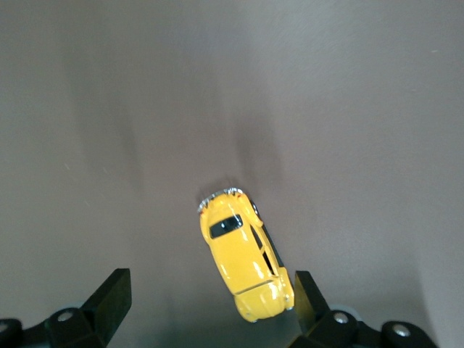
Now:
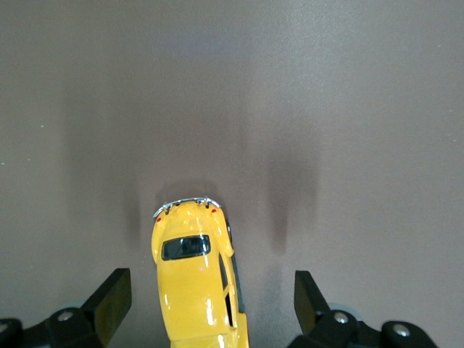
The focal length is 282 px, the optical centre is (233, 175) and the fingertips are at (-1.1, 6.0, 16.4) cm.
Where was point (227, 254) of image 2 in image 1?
[257, 225]
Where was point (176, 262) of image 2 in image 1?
[222, 238]
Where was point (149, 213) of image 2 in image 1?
[193, 210]
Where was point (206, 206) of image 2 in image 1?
[233, 194]
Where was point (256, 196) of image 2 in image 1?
[268, 177]
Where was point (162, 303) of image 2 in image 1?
[220, 270]
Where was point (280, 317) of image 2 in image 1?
[313, 265]
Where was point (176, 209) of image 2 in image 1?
[212, 202]
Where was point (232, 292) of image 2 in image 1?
[268, 251]
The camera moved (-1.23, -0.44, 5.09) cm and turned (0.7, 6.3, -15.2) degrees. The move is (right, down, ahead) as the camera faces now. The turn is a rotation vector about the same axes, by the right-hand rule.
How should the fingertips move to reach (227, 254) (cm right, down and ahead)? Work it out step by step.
Match in image 1: (257, 225)
Lens distortion: small
With the camera's turn undone = (257, 225) rotated by (-0.7, -6.3, 15.2) degrees = (212, 229)
Parallax in y = 229 - 254 = -25 px
Pixels from centre = 229 - 175 = 54 px
Depth = (focal length * move down - pixels from centre * move ahead) / parallax = (282 * (-0.44) - 54 * 5.09) / (-25) = (-124.08 - 274.86) / (-25) = -398.94 / (-25) = 16.0 cm
Right of the camera = (x - centre x) * depth / focal length = (227 - 233) * 16.0 / 282 = -0.3 cm
Down from the camera = (y - centre y) * depth / focal length = (254 - 175) * 16.0 / 282 = 4.5 cm
Offset = (right, down, depth) - fingertips = (-0.3, 4.5, 16.0) - (-1.1, 6.0, 16.4) = (0.8, -1.5, -0.4) cm
Between the fingers? maybe
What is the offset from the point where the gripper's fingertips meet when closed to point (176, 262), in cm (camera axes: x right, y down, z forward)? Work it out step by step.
Match in image 1: (222, 238)
Lens distortion: small
With the camera's turn undone = (222, 238) rotated by (-0.7, -6.3, 15.2) degrees = (174, 233)
Parallax in y = 233 - 262 = -29 px
Pixels from centre = 233 - 175 = 58 px
Depth = (focal length * move down - pixels from centre * move ahead) / parallax = (282 * (-0.44) - 58 * 5.09) / (-29) = (-124.08 - 295.22) / (-29) = -419.3 / (-29) = 14.5 cm
Right of the camera = (x - centre x) * depth / focal length = (176 - 233) * 14.5 / 282 = -2.9 cm
Down from the camera = (y - centre y) * depth / focal length = (262 - 175) * 14.5 / 282 = 4.5 cm
Offset = (right, down, depth) - fingertips = (-2.9, 4.5, 14.5) - (-1.1, 6.0, 16.4) = (-1.8, -1.5, -1.9) cm
Between the fingers? maybe
